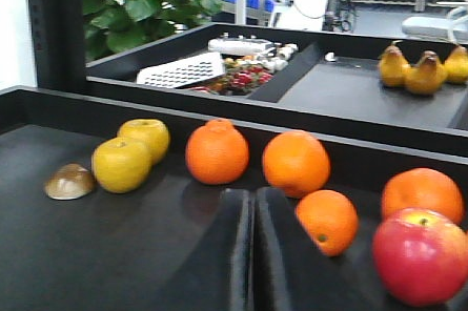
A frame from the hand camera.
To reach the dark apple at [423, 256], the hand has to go right.
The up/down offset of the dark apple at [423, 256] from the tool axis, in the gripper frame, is 0.247m down.
